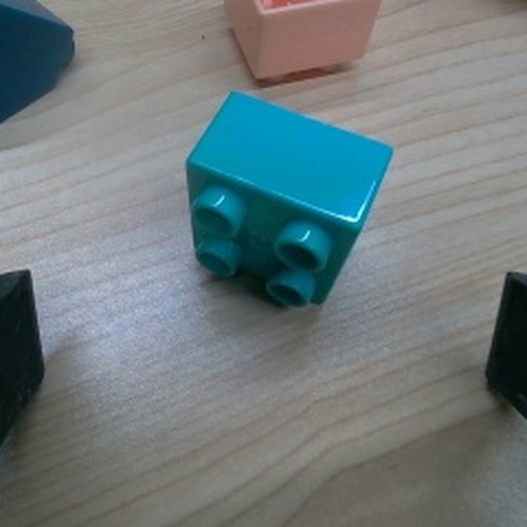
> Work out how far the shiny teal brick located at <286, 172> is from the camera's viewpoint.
around 8.1 cm
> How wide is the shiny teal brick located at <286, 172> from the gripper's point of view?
around 3.1 cm
